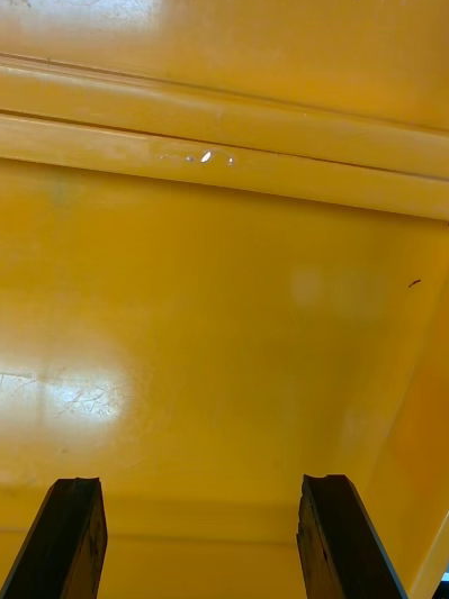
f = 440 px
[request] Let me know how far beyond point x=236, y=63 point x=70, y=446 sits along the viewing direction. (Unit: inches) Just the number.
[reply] 3.3
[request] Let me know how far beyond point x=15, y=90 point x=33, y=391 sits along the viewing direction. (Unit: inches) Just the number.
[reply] 4.8
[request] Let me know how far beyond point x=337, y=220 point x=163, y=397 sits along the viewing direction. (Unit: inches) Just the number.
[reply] 1.5
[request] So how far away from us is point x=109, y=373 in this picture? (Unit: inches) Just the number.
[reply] 10.6
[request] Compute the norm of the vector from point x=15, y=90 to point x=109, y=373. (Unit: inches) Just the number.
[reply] 6.7
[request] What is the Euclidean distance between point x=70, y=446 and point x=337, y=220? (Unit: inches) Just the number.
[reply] 8.6
